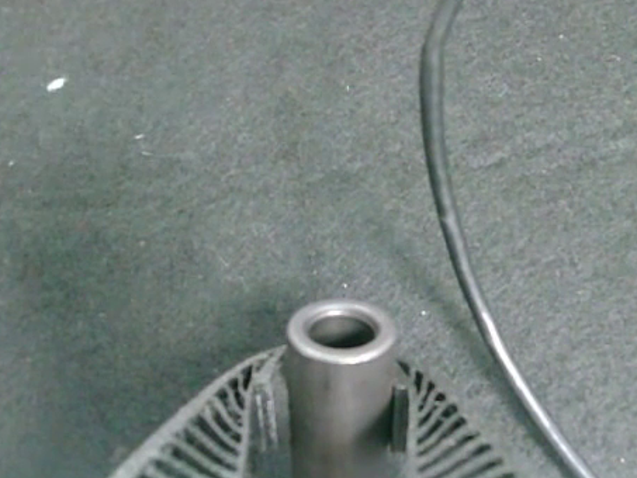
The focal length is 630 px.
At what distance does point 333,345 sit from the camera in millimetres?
122

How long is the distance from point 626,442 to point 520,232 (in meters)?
0.053

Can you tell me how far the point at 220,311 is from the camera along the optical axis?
0.158 metres

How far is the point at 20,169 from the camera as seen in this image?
18.7 cm

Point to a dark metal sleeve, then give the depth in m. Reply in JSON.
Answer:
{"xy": [339, 425], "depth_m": 0.111}

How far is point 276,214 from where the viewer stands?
16.7 centimetres

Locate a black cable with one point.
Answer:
[460, 263]

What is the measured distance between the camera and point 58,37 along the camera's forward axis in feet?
0.672

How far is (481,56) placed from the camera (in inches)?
6.88

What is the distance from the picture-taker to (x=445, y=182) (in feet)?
0.520

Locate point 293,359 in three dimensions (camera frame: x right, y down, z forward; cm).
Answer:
(-0.4, 2.1, 11.1)

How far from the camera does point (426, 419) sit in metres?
0.102

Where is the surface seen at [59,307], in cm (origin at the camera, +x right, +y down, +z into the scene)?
(-6.5, 1.8, 16.7)

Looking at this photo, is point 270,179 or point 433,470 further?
point 270,179

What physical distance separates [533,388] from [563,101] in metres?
0.076

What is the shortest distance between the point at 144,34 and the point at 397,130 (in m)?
0.084

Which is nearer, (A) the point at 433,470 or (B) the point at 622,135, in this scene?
(A) the point at 433,470

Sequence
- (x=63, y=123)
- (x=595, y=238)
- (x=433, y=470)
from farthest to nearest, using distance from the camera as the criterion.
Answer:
(x=63, y=123)
(x=595, y=238)
(x=433, y=470)

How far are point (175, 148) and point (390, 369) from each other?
9.9 centimetres
